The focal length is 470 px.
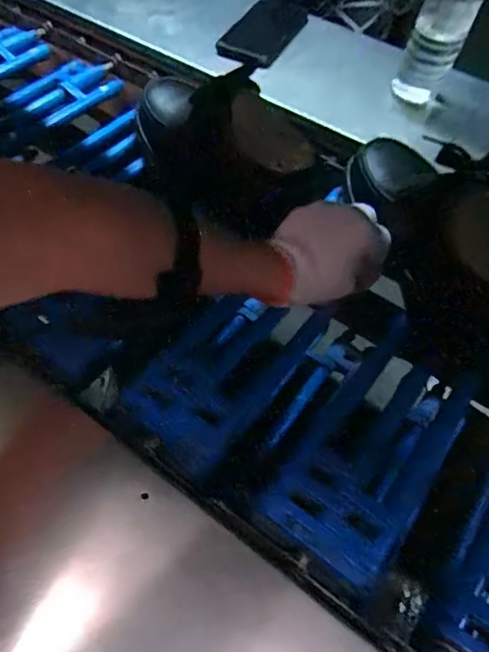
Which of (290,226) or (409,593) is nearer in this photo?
(409,593)

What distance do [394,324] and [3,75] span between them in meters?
0.619

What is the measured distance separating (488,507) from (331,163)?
0.413 meters

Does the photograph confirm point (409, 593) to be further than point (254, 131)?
No

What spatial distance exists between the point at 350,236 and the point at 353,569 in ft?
0.907

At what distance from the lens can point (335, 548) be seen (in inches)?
13.55

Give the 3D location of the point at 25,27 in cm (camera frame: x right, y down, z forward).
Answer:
(-33.3, -43.8, 71.8)

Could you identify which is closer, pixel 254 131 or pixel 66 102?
pixel 254 131

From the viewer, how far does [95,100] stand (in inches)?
25.89

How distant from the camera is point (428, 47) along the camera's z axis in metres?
0.623

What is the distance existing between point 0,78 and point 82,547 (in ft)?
2.089

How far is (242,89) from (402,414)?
0.343 metres

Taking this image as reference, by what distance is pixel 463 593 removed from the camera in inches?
13.45

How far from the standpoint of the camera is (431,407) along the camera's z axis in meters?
0.434

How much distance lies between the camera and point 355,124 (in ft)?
2.101

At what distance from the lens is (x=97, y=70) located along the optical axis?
68.5 centimetres

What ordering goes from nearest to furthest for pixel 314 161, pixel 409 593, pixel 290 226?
pixel 409 593 < pixel 290 226 < pixel 314 161

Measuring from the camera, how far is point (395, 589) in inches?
13.13

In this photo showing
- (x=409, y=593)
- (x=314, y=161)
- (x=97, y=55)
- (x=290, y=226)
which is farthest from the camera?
(x=97, y=55)

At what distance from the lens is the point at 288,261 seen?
0.430m

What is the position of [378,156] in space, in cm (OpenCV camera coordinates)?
(13.1, -16.9, 54.1)

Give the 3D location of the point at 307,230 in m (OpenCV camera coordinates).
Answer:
(0.052, -0.082, 0.458)

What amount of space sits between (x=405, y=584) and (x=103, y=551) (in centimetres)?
34.6
